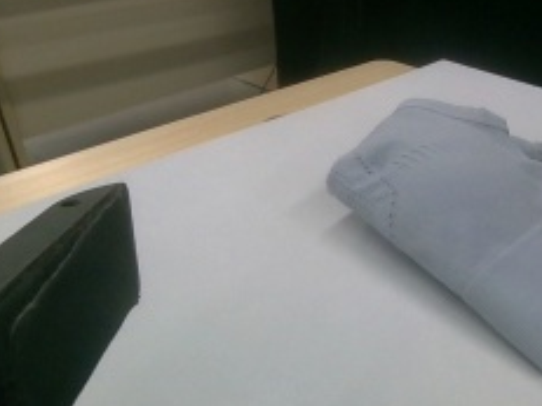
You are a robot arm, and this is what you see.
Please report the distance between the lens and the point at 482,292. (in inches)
10.0 in or so.
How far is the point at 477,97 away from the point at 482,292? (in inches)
Approximately 13.4 in.
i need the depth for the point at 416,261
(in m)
That's 0.287 m.
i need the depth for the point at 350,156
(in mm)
Around 325 mm.
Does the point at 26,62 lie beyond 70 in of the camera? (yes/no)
no
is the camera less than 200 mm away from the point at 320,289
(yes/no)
no
